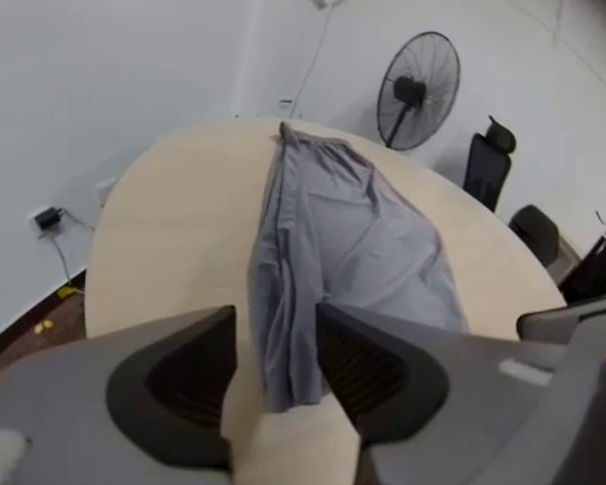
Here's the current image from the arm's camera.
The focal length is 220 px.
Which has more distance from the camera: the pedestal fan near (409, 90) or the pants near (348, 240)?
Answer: pedestal fan
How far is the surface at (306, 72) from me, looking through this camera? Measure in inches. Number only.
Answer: 52.5
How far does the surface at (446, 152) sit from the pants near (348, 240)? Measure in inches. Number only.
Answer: 71.2
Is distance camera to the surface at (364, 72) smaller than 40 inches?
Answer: nope
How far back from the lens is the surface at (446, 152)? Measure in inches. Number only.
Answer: 58.9
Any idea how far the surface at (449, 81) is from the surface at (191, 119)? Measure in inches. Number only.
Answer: 62.6
